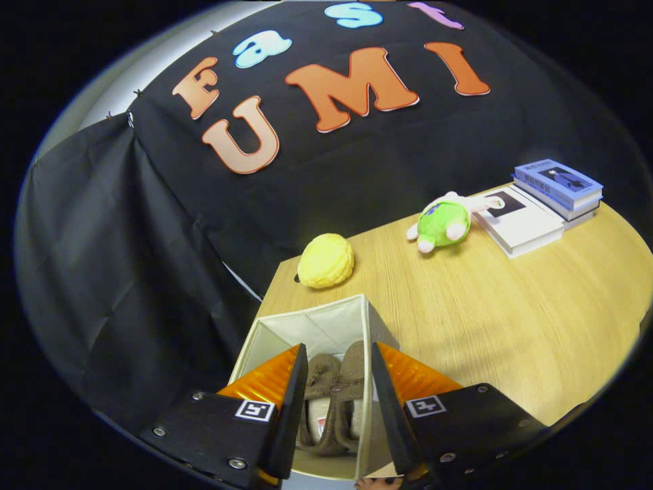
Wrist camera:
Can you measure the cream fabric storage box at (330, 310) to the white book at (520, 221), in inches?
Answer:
18.9 inches
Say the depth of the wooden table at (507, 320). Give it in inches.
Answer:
10.9 inches
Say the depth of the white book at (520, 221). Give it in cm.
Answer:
38.4 centimeters
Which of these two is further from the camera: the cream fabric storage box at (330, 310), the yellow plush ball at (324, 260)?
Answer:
the yellow plush ball
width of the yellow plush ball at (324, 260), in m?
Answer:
0.145 meters
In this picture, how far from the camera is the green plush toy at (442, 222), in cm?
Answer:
43.8 centimeters
